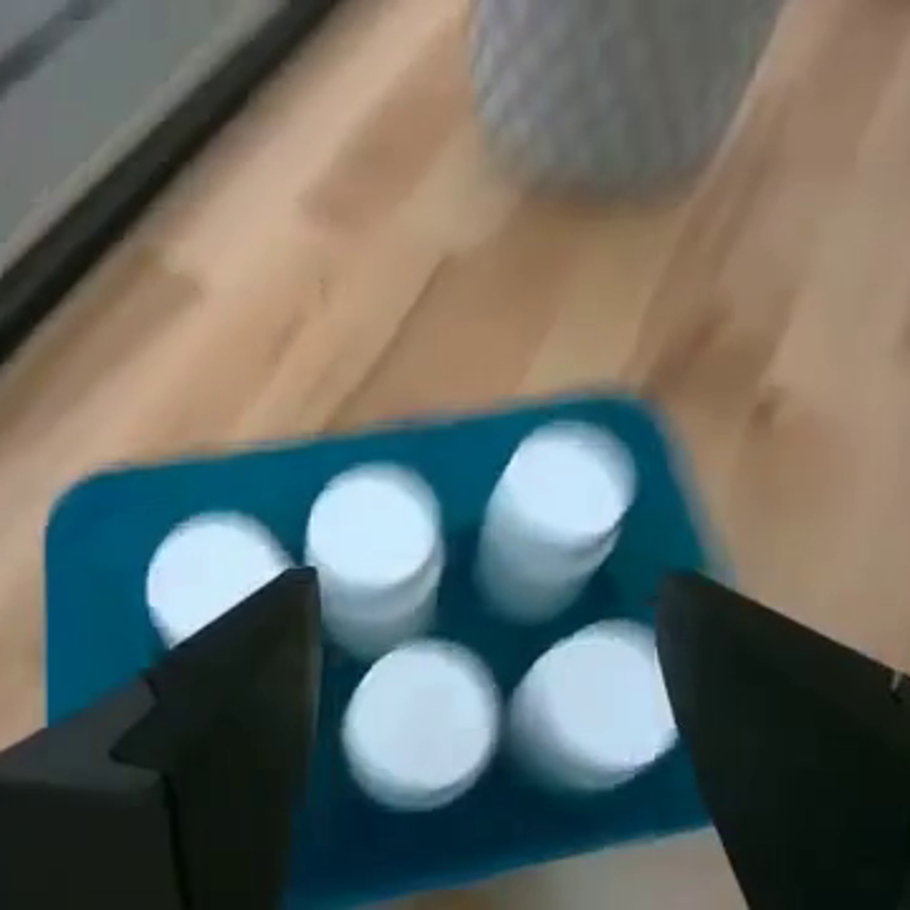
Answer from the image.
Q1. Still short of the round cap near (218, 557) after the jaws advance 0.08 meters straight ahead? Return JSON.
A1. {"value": true}

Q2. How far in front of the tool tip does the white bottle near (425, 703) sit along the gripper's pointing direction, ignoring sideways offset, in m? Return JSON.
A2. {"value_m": 0.076}

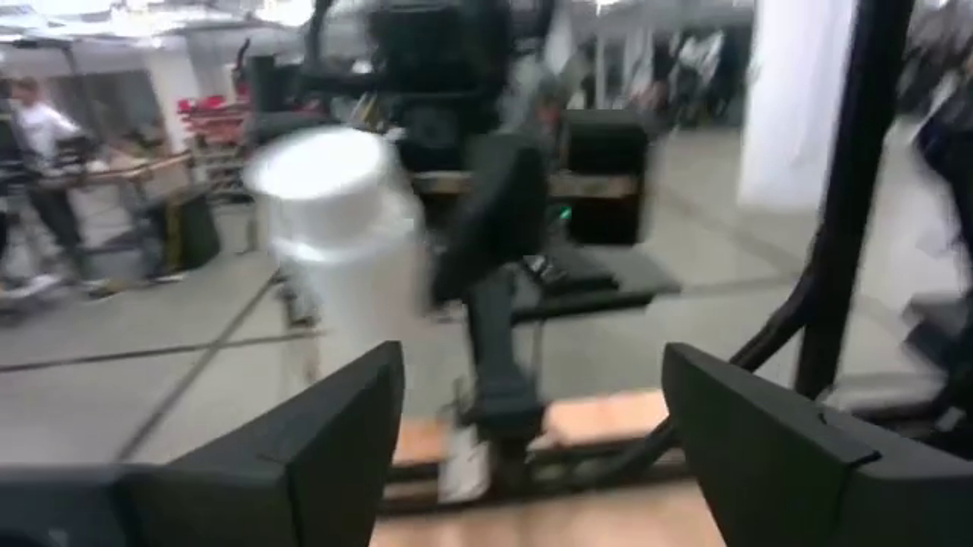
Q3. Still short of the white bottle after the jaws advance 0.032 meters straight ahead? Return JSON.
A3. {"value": true}

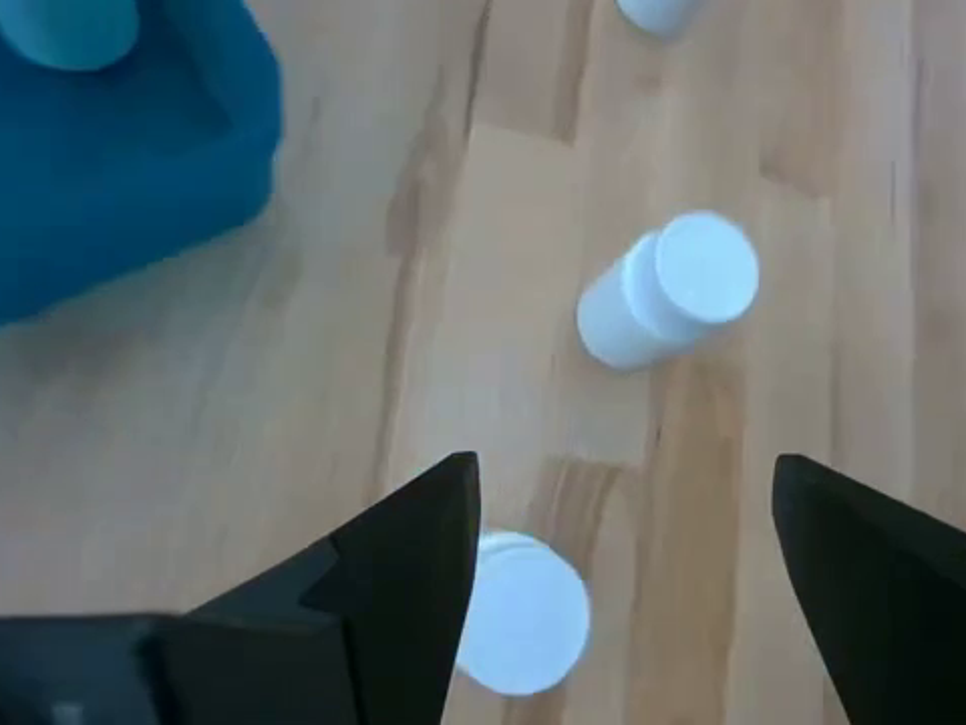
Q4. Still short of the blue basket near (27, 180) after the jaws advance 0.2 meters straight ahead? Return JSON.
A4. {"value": false}

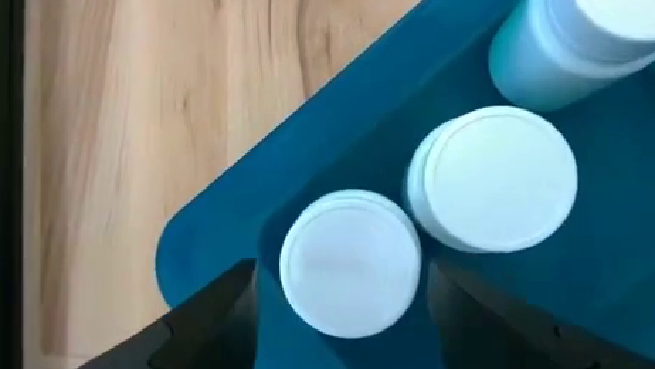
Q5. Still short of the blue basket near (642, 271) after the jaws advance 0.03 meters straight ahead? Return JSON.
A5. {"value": true}

